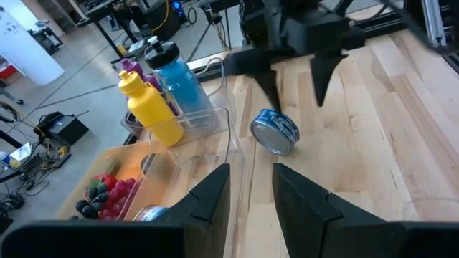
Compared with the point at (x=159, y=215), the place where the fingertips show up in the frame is higher.
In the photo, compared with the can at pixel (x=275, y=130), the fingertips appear lower.
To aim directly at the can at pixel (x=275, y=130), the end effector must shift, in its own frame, down.
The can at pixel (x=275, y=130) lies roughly 27.1 cm from the fingertips.
